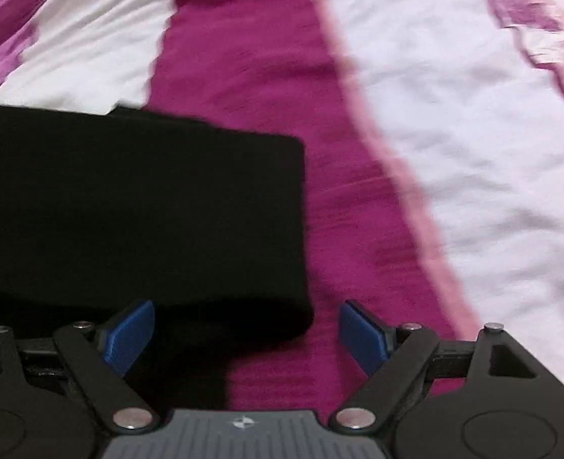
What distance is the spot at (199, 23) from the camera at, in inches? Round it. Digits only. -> 15
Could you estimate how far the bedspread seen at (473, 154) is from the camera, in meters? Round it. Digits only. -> 0.23
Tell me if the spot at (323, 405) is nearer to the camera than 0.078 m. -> No
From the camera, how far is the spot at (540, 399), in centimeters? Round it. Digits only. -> 6
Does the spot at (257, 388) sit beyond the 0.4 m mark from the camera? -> No
